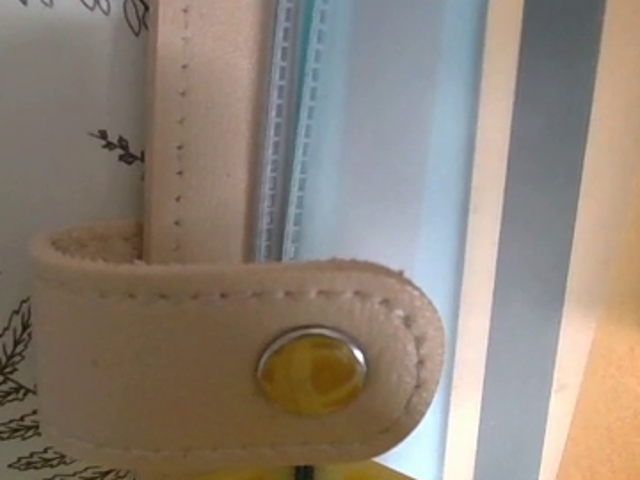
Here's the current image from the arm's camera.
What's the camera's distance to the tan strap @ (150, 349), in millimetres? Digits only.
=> 61
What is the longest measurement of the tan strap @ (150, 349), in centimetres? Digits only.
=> 3.7
